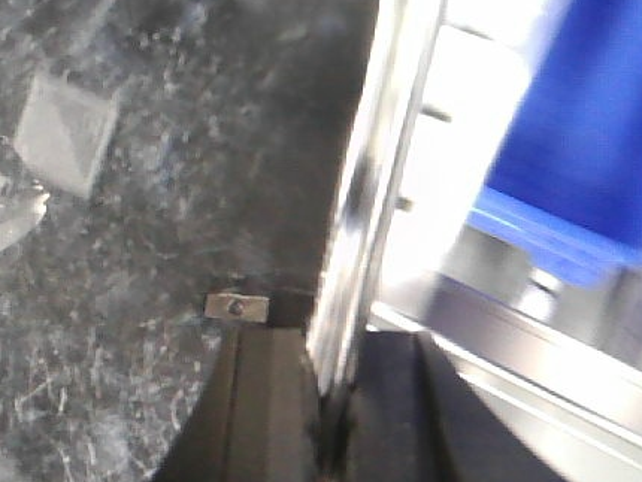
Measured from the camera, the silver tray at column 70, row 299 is 15.2 centimeters away.
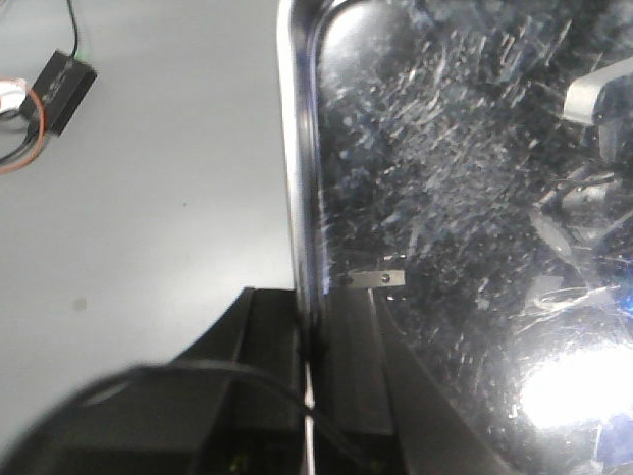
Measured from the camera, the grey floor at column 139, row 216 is 112.7 centimeters away.
